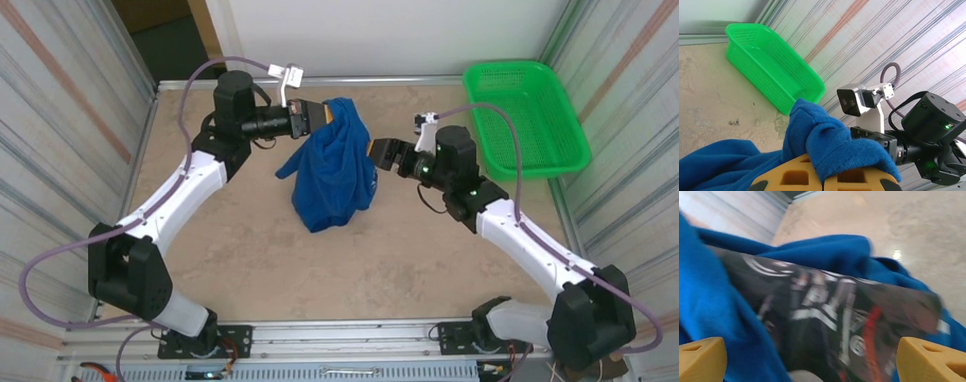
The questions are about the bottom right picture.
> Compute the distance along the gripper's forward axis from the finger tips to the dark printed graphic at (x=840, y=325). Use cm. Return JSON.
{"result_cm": 3.3}
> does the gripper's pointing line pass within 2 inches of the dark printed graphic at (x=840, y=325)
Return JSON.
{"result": true}
